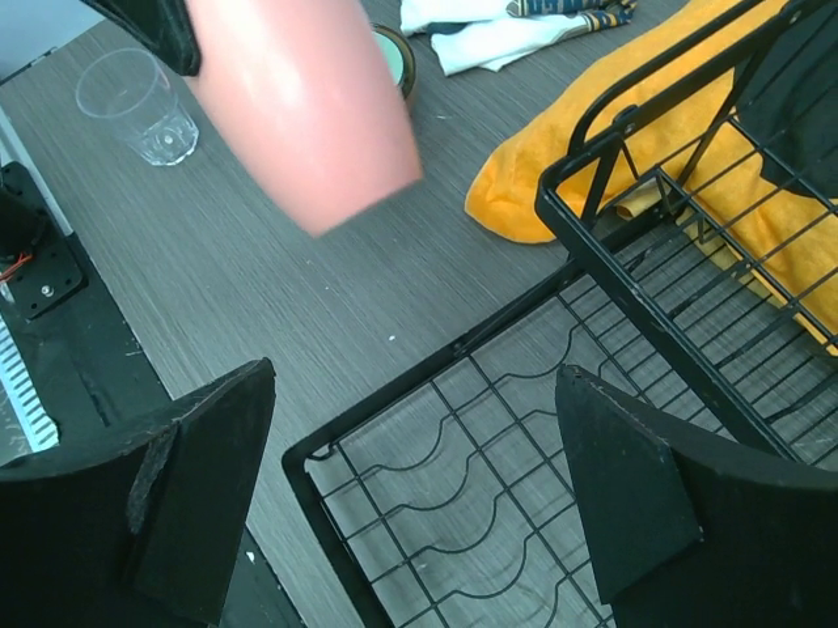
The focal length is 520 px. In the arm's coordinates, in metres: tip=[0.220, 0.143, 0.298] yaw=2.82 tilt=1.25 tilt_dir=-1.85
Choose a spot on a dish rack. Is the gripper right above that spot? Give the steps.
Dish rack: pixel (435, 491)
Going straight down, the gripper lands at: (455, 463)
Error right in the picture ~ -0.016 m
Error up in the picture ~ -0.020 m
Picture right, in the arm's axes = (cos(yaw), sin(yaw)) = (cos(2.82), sin(2.82)) = (-0.949, 0.316)
Picture up, in the arm's axes = (-sin(yaw), cos(yaw)) = (-0.316, -0.949)
Move = error right * picture right + error up * picture up = -0.016 * (-0.949, 0.316) + (-0.020) * (-0.316, -0.949) = (0.022, 0.014) m
Goal = tip + move = (0.220, 0.143) + (0.022, 0.014) = (0.242, 0.157) m
Length of the move = sqrt(0.022**2 + 0.014**2) = 0.026 m
Lined up (within 0.02 m)? 0.026 >= 0.02, so no
